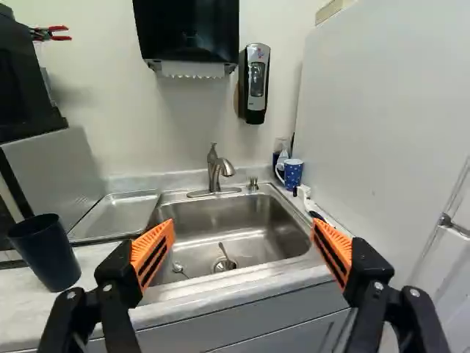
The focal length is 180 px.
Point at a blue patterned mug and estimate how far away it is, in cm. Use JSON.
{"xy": [292, 165], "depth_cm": 80.4}
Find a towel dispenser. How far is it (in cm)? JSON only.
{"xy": [188, 37], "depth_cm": 50.4}
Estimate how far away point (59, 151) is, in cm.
53.2
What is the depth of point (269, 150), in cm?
95.2
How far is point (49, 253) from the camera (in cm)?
36.0
